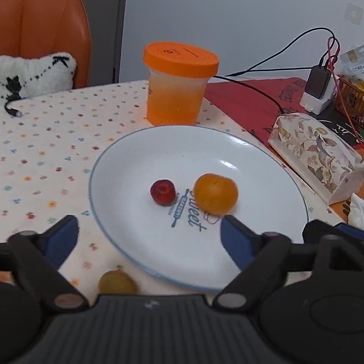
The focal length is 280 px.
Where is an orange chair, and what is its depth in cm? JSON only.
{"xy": [18, 31], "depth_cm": 71.4}
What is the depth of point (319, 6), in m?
0.620
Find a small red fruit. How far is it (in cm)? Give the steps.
Location: (162, 191)
Edge pixels: (150, 194), (176, 191)
Apparent span = sqrt((176 - 150)**2 + (194 - 191)**2) = 26 px
Real span ~ 2.4 cm
Distance from the camera = focal length * real span / apparent span = 280 * 2.4 / 26 = 25.8 cm
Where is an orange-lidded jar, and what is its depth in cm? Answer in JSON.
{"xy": [178, 82], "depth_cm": 33.7}
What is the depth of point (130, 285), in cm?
17.9
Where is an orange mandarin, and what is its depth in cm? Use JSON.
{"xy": [216, 192], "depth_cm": 23.9}
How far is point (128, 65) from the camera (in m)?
1.675
